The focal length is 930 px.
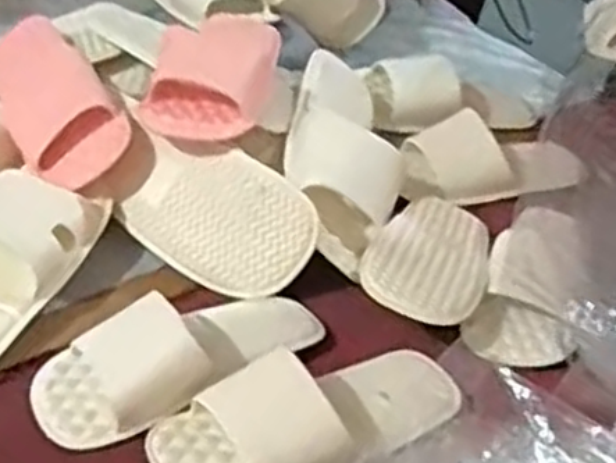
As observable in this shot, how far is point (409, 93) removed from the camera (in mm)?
1068

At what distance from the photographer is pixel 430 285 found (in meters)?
0.769

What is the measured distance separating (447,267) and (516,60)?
1.901 ft

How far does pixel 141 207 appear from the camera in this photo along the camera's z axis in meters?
0.836

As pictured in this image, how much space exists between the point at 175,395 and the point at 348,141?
1.136 ft

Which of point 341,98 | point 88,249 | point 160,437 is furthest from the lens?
point 341,98

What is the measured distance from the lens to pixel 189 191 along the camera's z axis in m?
0.826

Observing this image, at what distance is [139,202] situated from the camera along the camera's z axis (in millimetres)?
837

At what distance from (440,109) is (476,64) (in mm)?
224

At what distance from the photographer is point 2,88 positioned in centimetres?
94.1

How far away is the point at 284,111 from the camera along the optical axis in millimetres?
919

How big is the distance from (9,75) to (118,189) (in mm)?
211

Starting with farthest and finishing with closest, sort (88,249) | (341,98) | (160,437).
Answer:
1. (341,98)
2. (88,249)
3. (160,437)

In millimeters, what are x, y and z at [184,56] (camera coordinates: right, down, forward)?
(-114, -159, 862)

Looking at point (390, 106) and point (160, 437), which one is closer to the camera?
point (160, 437)

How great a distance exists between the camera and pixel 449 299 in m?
0.766

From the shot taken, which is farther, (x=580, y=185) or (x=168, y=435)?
(x=580, y=185)

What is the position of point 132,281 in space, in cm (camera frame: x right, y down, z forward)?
(-15.7, 4.5, 82.7)

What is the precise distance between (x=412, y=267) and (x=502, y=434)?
0.622 feet

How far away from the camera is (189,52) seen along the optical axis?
86.3cm

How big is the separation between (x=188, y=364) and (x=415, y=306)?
19.5 cm

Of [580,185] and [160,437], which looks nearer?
[160,437]

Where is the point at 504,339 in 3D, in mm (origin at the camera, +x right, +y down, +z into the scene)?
(168, 94, 801)
